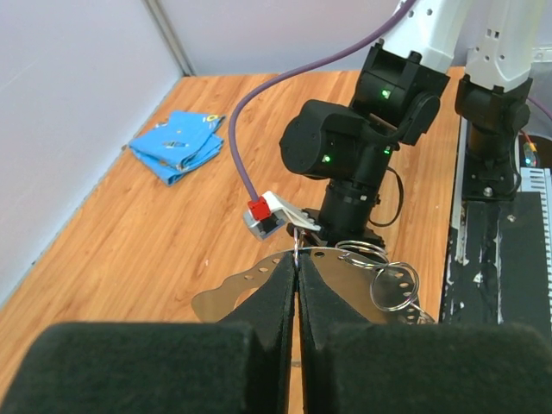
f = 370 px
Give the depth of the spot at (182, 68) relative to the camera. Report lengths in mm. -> The spot at (182, 68) sits about 1051 mm away.
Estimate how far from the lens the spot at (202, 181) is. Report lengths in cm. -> Its depth is about 73.3 cm.
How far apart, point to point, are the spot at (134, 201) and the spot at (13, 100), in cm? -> It comes to 26.8 cm.
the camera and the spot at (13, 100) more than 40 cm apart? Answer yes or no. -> Yes.
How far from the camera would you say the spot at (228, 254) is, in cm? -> Looks like 60.3 cm.
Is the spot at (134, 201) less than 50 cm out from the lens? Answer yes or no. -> No.
